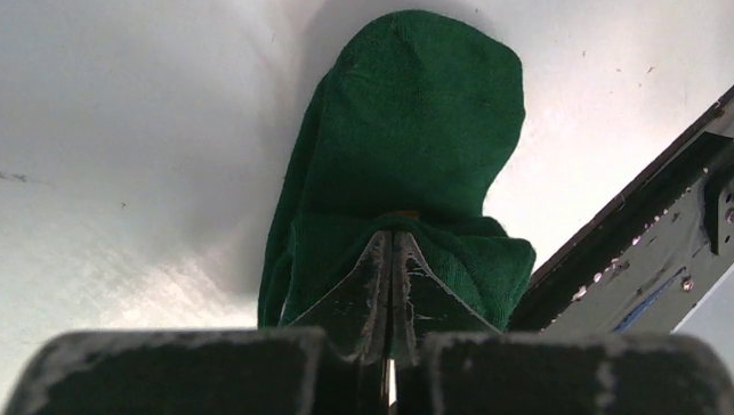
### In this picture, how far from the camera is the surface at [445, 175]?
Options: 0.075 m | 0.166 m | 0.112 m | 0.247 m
0.166 m

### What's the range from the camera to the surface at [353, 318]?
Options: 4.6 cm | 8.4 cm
8.4 cm

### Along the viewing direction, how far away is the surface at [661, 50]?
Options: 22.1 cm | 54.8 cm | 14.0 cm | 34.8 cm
22.1 cm

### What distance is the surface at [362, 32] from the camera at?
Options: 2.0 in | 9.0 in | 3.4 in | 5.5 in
5.5 in

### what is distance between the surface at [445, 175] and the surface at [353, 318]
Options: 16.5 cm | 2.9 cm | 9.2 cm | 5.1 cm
9.2 cm

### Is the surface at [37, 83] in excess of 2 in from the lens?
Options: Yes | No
Yes

